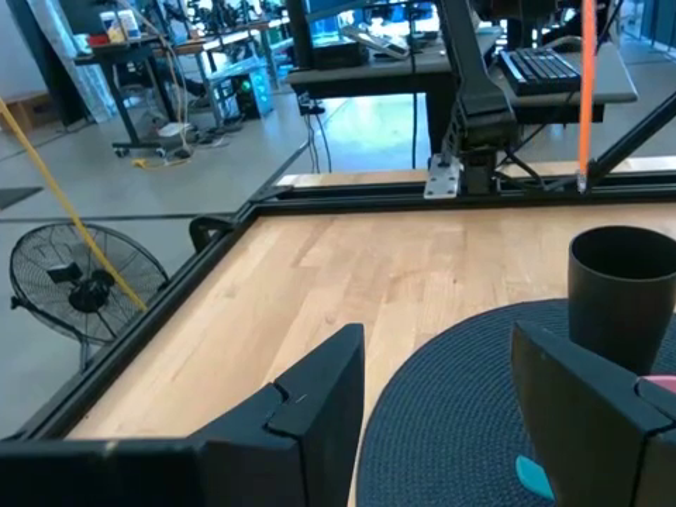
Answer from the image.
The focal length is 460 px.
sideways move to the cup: right 140 mm
